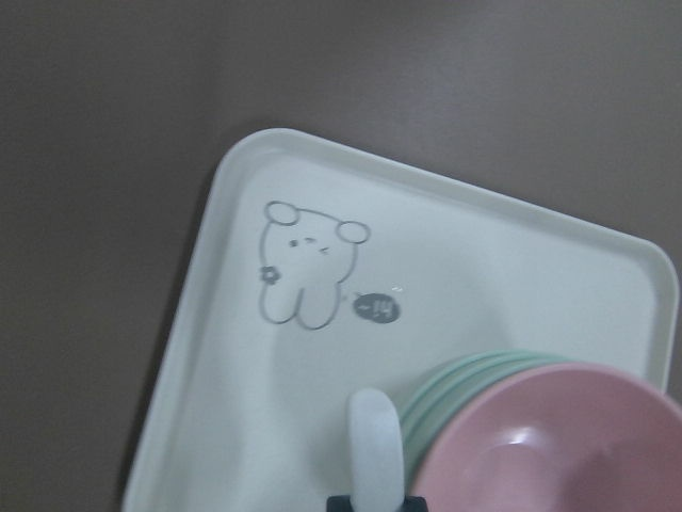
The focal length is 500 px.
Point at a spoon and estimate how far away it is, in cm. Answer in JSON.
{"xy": [375, 442], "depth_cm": 14.4}
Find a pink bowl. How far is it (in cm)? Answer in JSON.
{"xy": [554, 449], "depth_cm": 26.3}
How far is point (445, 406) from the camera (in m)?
0.217
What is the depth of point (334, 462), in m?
0.264
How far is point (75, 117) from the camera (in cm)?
24.0
